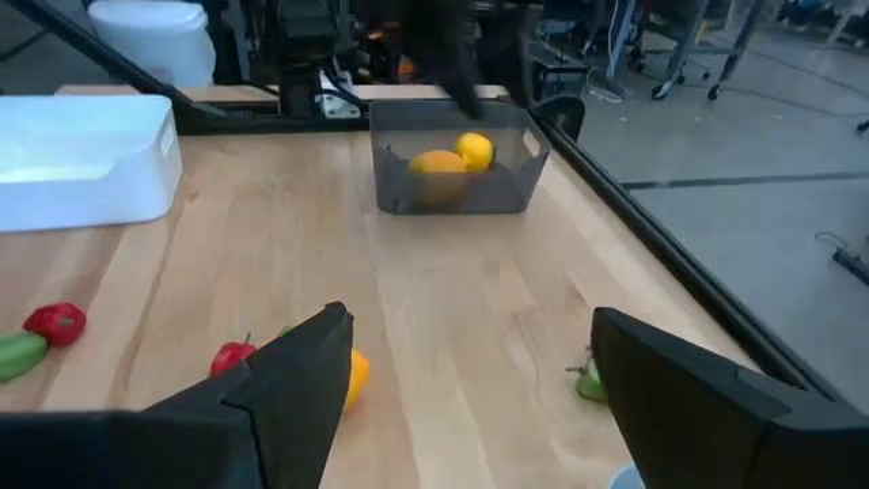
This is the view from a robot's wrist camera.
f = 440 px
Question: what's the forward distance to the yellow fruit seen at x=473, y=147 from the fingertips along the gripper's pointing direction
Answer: 43.9 cm from the fingertips.

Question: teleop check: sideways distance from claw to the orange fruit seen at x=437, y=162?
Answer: Roughly 1.1 cm to the left for the orange fruit seen at x=437, y=162.

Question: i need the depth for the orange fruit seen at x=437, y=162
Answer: 48.4 cm.

